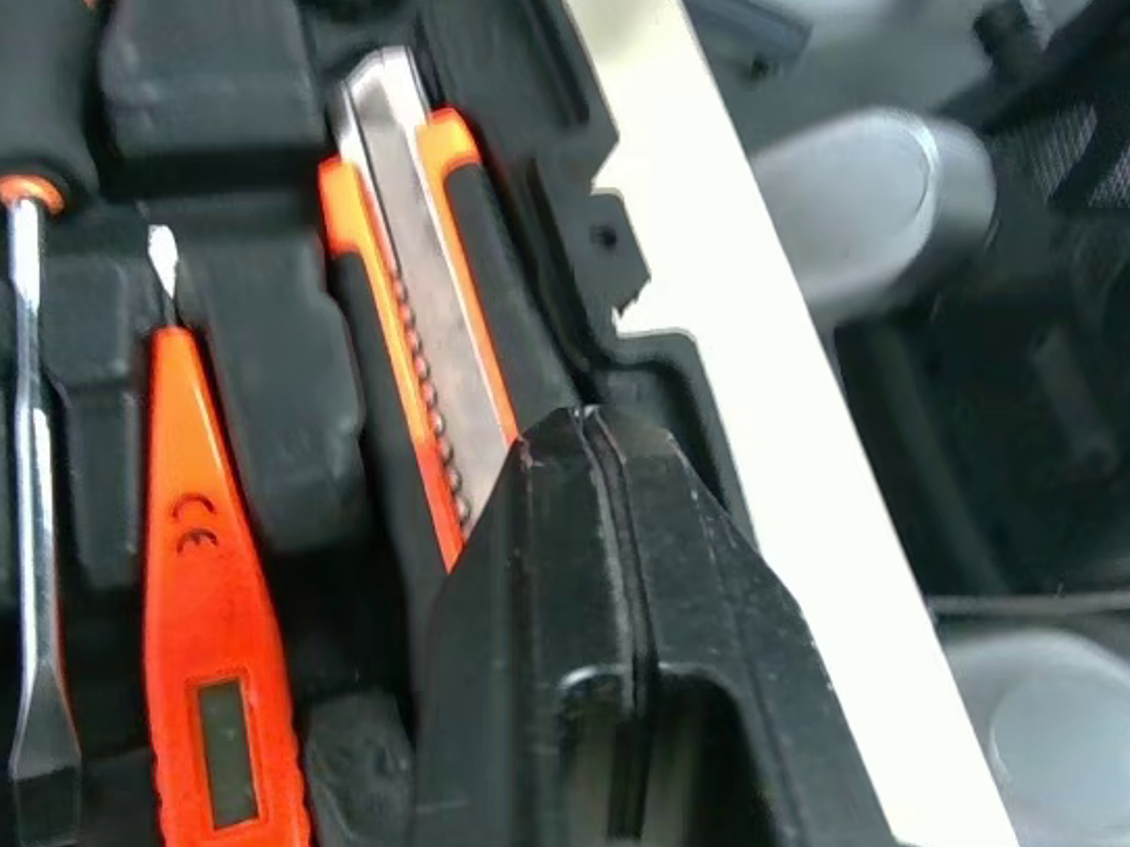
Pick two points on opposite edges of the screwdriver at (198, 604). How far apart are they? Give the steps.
True size ≈ 1.5 cm
Opposite edges: (147, 610), (267, 597)
Size in pixels = sqrt((267 - 147)^2 + (610 - 597)^2) = 121 px
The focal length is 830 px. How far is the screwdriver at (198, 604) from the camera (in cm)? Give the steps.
Distance = focal length * true size / size in pixels = 830 * 1.5 / 121 = 10.3 cm
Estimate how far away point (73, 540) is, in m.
0.112
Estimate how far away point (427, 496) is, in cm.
12.1
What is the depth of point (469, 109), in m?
0.149
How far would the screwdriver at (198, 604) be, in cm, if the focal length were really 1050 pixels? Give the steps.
Distance = focal length * true size / size in pixels = 1050 * 1.5 / 121 = 13.0 cm
